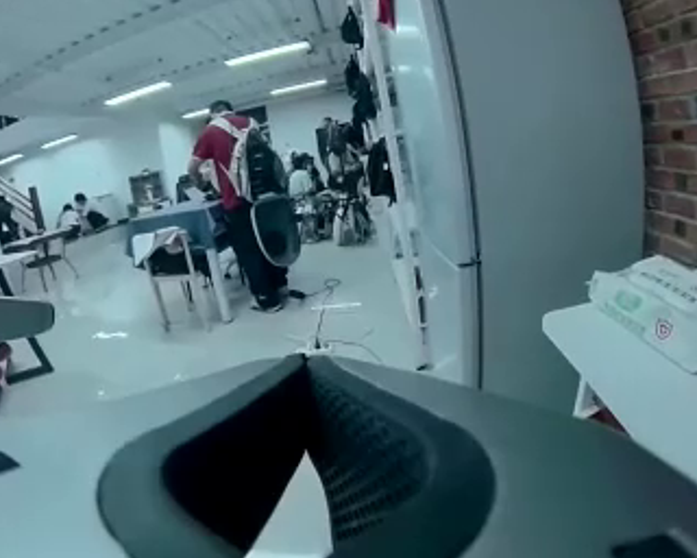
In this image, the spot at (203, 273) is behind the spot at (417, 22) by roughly 1.4 m.
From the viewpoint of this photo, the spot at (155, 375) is 1.7 m away.
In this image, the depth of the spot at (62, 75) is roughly 2.5 m.
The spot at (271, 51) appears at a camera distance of 3.2 m.
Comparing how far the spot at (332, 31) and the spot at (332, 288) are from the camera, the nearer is the spot at (332, 288).
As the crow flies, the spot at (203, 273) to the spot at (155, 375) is 0.7 m.
